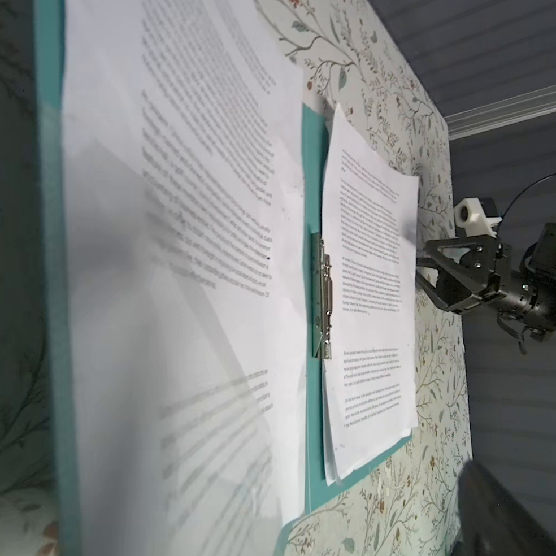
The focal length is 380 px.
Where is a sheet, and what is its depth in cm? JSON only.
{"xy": [369, 196], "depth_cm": 41.7}
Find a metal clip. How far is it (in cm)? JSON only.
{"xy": [320, 283], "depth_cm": 31.0}
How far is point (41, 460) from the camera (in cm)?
14.5
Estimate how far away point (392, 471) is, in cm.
42.4
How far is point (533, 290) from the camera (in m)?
0.48
